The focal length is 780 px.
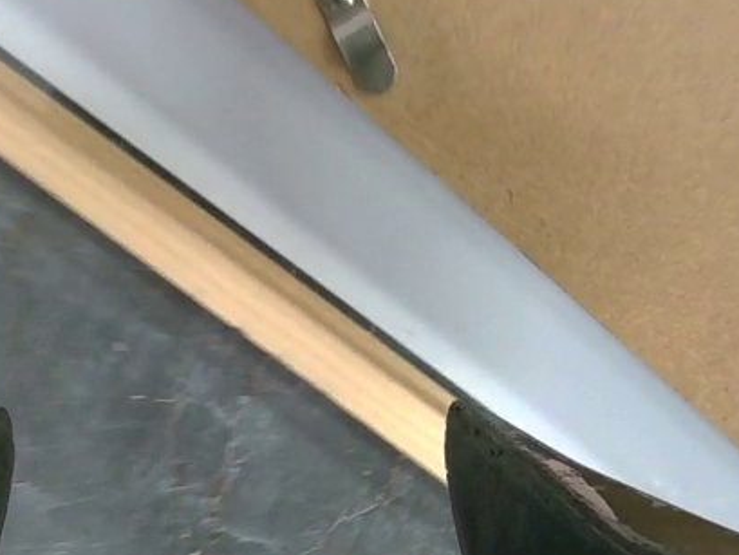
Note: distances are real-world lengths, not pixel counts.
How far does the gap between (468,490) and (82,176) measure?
0.127m

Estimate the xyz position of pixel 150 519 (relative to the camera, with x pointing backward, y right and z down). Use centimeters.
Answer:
(-22.3, -6.5, 7.3)

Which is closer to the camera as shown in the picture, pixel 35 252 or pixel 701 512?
pixel 35 252

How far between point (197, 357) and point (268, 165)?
0.059 meters

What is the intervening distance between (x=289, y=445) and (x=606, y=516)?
0.144 m

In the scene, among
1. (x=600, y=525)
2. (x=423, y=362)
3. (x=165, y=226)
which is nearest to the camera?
(x=600, y=525)

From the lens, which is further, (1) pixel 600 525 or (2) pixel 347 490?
(2) pixel 347 490

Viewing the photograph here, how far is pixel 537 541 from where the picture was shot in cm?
10.6

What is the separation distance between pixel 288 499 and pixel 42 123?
0.127 metres

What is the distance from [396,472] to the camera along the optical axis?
0.762 feet

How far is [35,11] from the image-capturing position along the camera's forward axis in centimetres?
21.0

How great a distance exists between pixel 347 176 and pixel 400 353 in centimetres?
5.2

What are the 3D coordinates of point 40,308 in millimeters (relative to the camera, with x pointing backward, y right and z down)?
(-215, -96, 9)

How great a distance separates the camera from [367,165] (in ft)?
0.735

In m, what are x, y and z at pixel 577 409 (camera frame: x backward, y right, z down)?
(-0.228, 0.056, 0.037)

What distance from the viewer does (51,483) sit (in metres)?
0.218

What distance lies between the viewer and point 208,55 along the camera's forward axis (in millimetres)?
217

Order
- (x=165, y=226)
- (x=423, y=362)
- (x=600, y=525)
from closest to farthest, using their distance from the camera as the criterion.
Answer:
1. (x=600, y=525)
2. (x=165, y=226)
3. (x=423, y=362)

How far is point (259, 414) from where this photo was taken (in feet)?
0.740

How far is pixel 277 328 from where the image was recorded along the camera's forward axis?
0.205 meters

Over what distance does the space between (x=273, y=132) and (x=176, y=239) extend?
43 millimetres

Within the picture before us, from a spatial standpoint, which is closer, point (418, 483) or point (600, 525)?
point (600, 525)

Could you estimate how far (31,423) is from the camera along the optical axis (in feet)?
0.710
